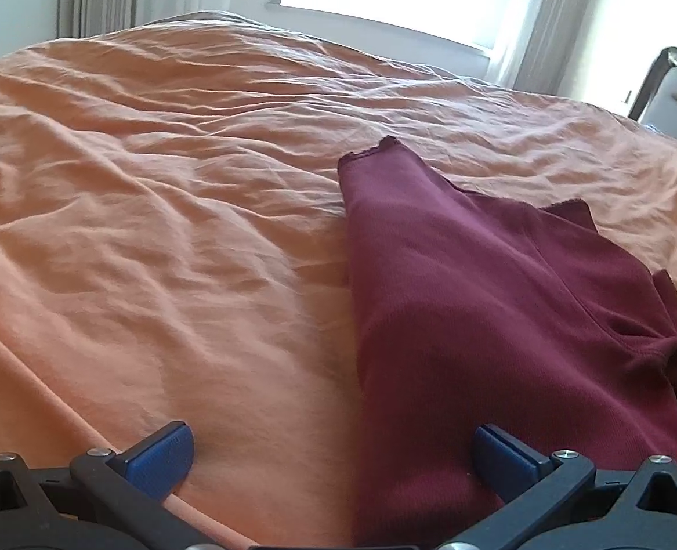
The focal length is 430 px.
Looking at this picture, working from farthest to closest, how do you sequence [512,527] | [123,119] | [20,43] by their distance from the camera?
[20,43]
[123,119]
[512,527]

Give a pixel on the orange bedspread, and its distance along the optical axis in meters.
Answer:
[125,227], 0.230 meters

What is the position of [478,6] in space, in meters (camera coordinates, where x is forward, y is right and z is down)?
(2.481, 0.953, -1.879)

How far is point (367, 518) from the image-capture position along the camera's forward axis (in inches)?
4.54

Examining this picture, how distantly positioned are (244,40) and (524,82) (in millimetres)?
2428

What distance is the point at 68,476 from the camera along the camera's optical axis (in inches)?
3.07

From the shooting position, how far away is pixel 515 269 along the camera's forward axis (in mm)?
214

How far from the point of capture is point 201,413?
153mm

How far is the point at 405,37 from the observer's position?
241.2 cm

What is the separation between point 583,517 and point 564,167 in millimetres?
559

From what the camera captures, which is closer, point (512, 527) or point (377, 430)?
point (512, 527)

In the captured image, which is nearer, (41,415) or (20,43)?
(41,415)

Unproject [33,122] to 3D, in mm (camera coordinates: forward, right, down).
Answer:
(311, -276, -151)

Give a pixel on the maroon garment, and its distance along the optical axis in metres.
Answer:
[490, 297], 0.182 metres

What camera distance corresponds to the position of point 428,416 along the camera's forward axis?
0.135 m

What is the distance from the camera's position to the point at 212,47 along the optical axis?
52.8cm

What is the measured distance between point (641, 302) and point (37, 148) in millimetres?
463

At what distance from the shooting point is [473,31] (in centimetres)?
259.1

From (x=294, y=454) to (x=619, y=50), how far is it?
2.644 meters
